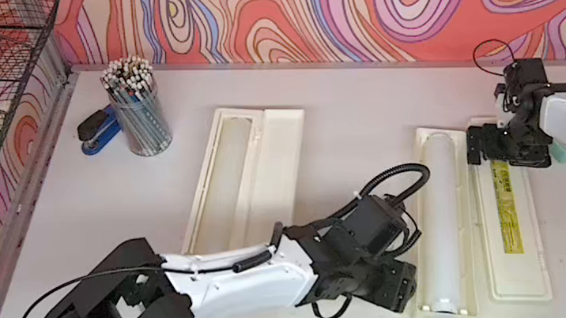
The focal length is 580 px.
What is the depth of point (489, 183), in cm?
99.0
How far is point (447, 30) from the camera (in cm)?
120.6
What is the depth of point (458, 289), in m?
0.881
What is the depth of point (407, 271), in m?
0.776
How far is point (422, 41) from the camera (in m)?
1.232
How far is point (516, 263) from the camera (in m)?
0.914
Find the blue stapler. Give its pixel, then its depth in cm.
(96, 131), 107.1 cm
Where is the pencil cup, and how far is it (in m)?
(129, 81), 0.950 m
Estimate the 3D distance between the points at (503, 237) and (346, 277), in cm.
38.7
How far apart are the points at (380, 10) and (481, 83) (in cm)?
26.2
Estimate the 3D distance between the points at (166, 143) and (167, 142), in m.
0.010
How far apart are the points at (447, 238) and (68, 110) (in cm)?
77.9
